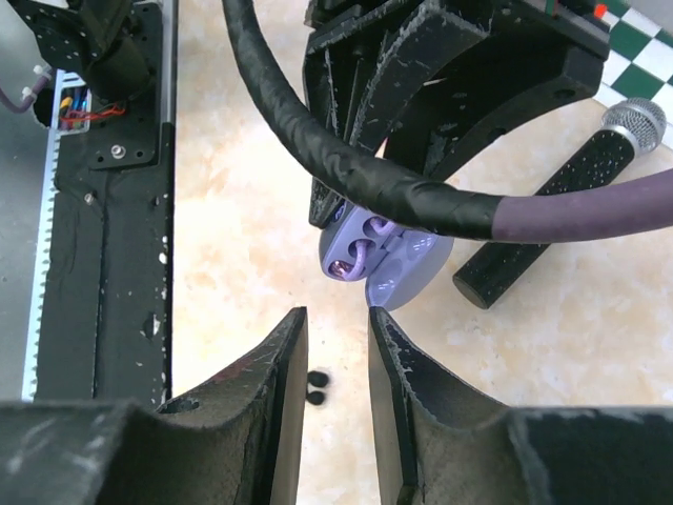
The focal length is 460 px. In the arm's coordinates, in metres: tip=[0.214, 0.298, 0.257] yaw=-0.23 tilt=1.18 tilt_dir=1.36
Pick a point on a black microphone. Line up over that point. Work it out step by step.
Black microphone: at (627, 137)
Spot straight below the gripper: (356, 370)
Error right in the image ≈ 0.227 m
Error up in the image ≈ 0.184 m
Image right, in the arm's axes = (cos(yaw), sin(yaw)) = (cos(-0.23), sin(-0.23)) = (0.974, -0.228)
Image up, in the arm's axes = (-sin(yaw), cos(yaw)) = (0.228, 0.974)
Move = error right × image right + error up × image up = 0.227 × (0.974, -0.228) + 0.184 × (0.228, 0.974) = (0.263, 0.127) m
New position = tip + move = (0.214, 0.298) + (0.263, 0.127) = (0.477, 0.425) m
Distance to move = √(0.263² + 0.127²) = 0.292 m
Lined up to begin with (within 0.02 m)? 0.292 ≥ 0.02, so no
